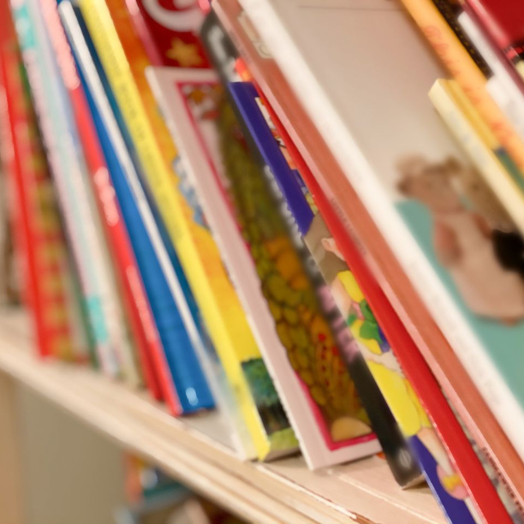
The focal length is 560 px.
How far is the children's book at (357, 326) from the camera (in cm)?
32.0
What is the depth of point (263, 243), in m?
0.39
